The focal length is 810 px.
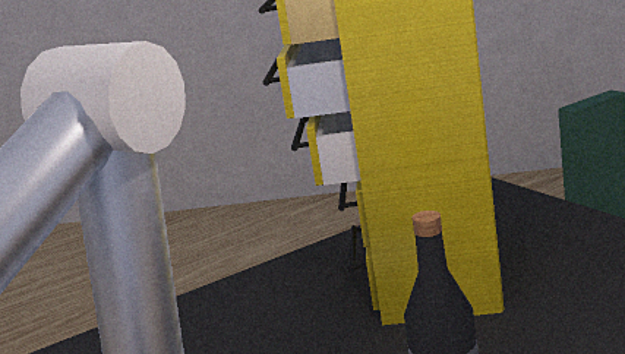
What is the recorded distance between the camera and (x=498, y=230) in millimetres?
1506

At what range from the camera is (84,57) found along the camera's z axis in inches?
27.20

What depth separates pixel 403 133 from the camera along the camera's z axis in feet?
3.763

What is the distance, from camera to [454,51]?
1101 mm

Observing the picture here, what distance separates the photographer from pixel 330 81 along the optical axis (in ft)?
3.779

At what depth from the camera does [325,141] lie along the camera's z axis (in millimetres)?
1183

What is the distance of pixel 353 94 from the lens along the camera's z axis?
1133 millimetres

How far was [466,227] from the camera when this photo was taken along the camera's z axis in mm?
1188
